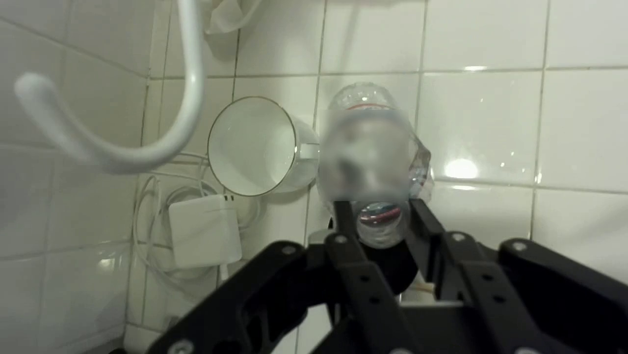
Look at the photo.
Q: What's the grasp width for the white power adapter at pixel (203, 218)? A rough figure will do.
A: approx. 8cm
Q: Say the depth of the white mug at pixel (262, 144). A rough figure will do.
A: approx. 38cm
